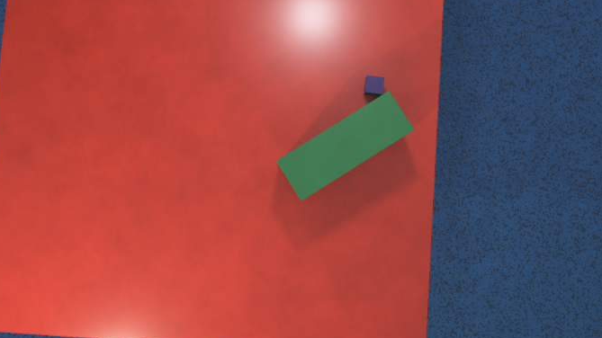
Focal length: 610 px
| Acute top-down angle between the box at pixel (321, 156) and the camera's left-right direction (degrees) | 32 degrees |
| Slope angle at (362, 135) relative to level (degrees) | 0 degrees |
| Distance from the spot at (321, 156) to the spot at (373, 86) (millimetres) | 154 millimeters |
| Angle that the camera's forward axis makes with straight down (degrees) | 2 degrees |
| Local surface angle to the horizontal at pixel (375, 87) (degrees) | 1 degree |
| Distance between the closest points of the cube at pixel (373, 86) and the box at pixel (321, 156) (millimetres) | 5 millimeters |
